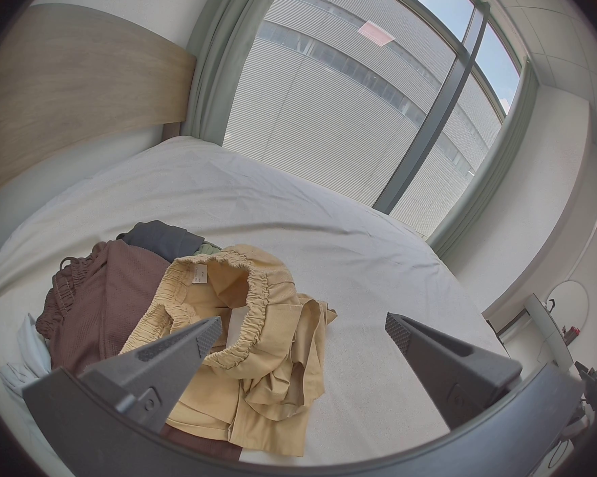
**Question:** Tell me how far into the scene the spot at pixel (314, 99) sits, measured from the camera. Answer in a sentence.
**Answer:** The camera is 36.9 inches from the spot at pixel (314, 99).

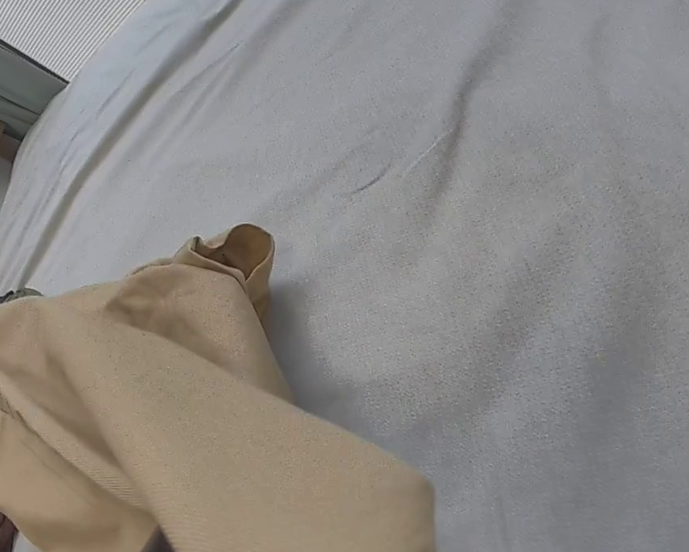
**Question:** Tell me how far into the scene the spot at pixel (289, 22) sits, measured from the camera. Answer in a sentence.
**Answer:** The camera is 16.0 inches from the spot at pixel (289, 22).

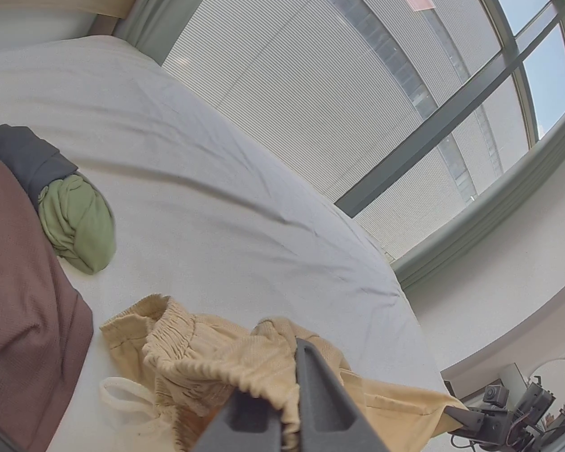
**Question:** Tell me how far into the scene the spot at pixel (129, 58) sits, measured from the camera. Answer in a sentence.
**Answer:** The camera is 25.6 inches from the spot at pixel (129, 58).

